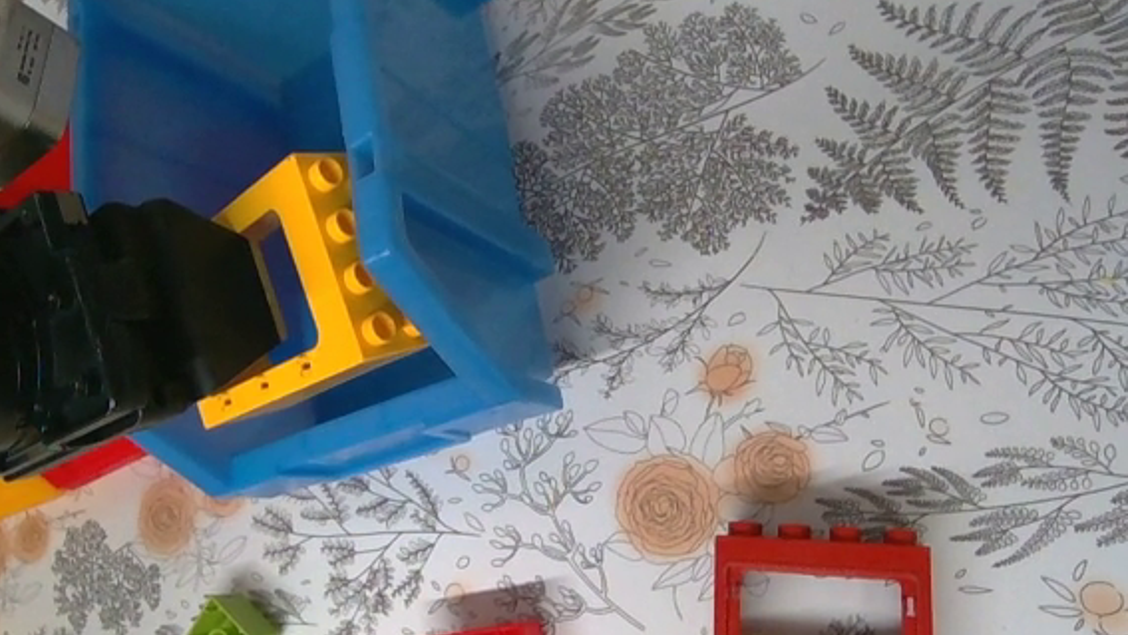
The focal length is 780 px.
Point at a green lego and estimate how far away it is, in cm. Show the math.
Position in the image: (227, 628)
Edge pixels: (188, 634), (265, 616)
Apparent span = √((265 − 188)² + (634 − 616)²) = 79 px
True span ≈ 3.6 cm
Depth = focal length × true span / apparent span = 780 × 3.6 / 79 = 35.5 cm
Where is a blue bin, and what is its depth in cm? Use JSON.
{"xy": [249, 34], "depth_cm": 36.7}
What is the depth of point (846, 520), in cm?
27.0
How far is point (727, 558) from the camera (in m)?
0.254
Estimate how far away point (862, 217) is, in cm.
28.4
